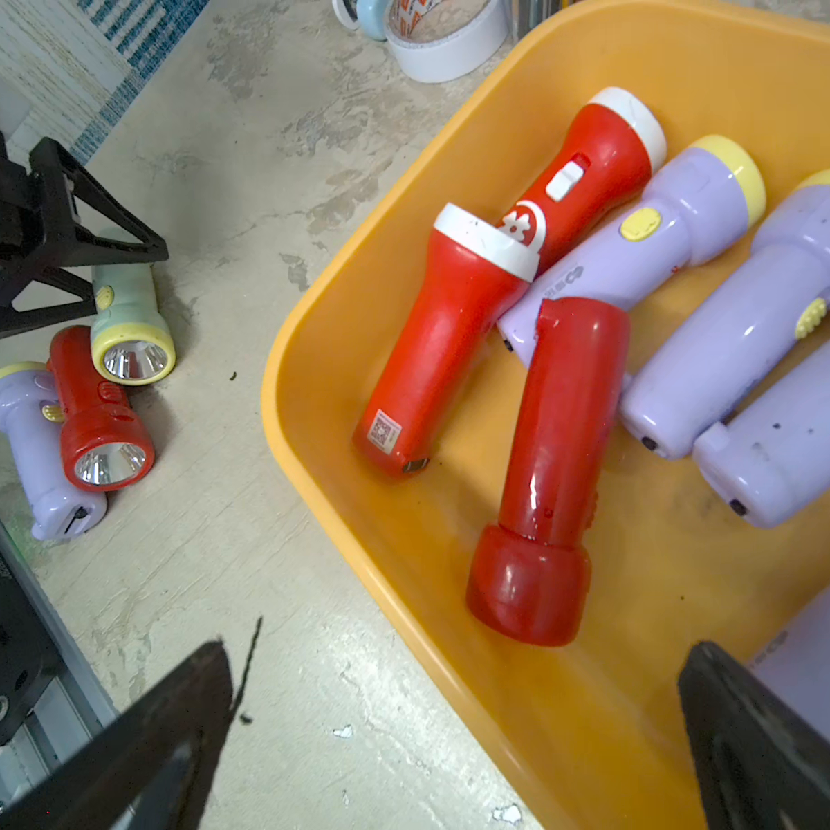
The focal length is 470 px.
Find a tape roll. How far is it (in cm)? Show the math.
Position in the image: (436, 61)
Edges: (387, 41), (503, 41)
Apparent size = 503 - 387 = 116 px
Actual size ≈ 8.1 cm
Distance from the camera = focal length × actual size / apparent size = 470 × 8.1 / 116 = 32.8 cm
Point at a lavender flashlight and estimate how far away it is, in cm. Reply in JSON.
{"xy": [67, 511], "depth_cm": 28.7}
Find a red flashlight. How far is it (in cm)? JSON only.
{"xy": [528, 583], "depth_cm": 17.1}
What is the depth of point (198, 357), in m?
0.329
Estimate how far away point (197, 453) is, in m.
0.303
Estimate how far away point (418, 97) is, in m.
0.340
